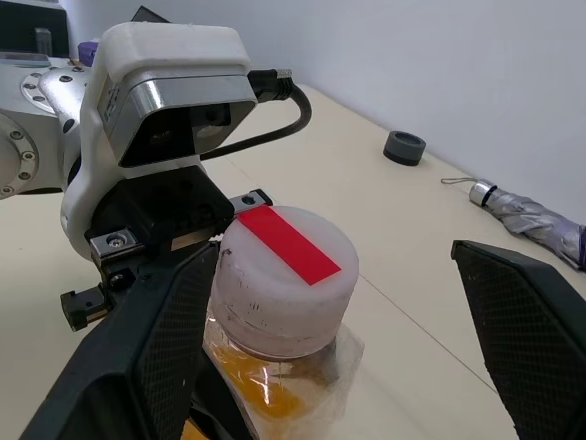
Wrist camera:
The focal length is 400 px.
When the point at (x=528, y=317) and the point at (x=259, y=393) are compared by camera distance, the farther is the point at (x=259, y=393).
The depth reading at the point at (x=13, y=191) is 0.20m.
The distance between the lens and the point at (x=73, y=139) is 0.18m.
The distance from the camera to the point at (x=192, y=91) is 0.12m.
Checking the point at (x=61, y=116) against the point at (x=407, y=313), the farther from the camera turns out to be the point at (x=407, y=313).
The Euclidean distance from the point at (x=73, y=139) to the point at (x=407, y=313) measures 0.29m.
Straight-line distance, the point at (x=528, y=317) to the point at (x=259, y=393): 0.08m.
